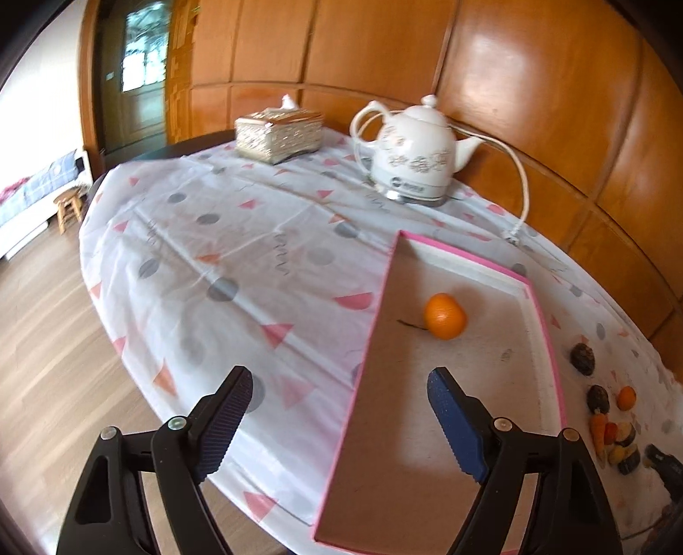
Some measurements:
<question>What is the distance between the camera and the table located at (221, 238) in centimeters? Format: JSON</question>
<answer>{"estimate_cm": 27.7}</answer>
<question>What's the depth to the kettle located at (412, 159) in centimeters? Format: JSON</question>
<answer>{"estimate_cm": 37.5}</answer>
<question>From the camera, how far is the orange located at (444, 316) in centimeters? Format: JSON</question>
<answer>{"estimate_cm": 19.8}</answer>
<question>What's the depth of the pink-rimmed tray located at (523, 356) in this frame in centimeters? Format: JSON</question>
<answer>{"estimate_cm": 21.6}</answer>
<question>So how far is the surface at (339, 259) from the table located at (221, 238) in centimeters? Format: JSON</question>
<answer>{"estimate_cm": 13.7}</answer>
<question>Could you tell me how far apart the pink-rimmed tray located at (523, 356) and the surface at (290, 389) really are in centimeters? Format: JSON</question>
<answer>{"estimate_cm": 22.9}</answer>
